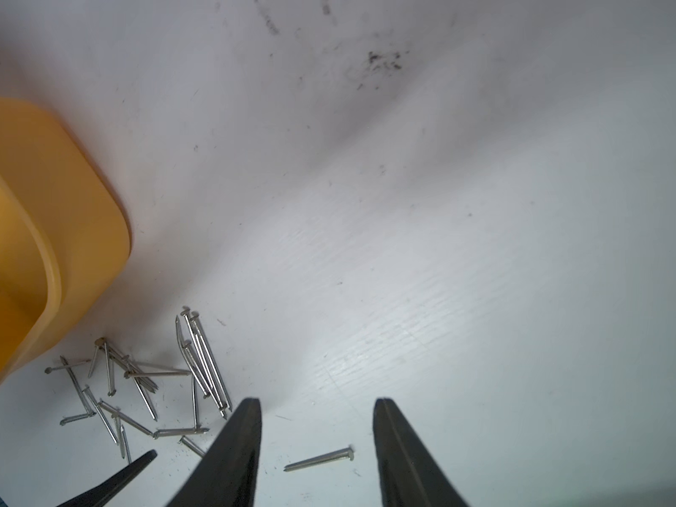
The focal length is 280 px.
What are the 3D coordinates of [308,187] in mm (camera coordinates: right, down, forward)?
(-18, -37, 171)

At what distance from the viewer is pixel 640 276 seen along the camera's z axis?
0.479ft

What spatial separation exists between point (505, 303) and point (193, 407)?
266mm

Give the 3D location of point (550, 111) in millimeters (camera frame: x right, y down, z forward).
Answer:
(95, -60, 135)

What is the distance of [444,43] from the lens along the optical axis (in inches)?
5.36

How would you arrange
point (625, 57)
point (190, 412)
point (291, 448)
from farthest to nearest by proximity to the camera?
1. point (190, 412)
2. point (291, 448)
3. point (625, 57)

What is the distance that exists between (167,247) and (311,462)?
203 millimetres

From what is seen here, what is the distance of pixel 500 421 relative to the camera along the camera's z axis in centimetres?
18.6

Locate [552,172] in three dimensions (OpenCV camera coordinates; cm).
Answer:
(10.0, -3.5, 14.2)

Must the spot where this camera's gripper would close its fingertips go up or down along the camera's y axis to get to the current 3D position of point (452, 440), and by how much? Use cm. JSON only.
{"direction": "down", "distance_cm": 6.7}

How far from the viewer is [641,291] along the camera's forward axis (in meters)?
0.148

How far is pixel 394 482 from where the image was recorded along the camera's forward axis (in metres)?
0.078

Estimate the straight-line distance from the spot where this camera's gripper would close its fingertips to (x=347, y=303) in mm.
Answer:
95

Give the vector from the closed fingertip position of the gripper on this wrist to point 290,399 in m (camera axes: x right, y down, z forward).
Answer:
(-0.031, 0.058, 0.130)

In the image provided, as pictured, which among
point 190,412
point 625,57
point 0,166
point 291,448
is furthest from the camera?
point 190,412

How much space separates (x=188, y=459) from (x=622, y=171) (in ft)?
1.293

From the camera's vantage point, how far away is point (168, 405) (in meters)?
0.268

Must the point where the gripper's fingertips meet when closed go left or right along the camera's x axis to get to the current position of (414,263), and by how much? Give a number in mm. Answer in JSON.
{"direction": "right", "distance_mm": 51}

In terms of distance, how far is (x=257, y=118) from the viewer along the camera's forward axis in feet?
0.546

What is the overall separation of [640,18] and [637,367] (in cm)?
14.9

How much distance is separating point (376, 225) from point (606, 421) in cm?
16.2

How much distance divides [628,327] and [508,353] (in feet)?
0.177

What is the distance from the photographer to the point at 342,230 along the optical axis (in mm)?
174

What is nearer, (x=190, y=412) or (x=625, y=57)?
(x=625, y=57)

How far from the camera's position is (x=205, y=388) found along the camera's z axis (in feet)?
0.804

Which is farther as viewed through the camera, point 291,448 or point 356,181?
point 291,448

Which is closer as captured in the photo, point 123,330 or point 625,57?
point 625,57
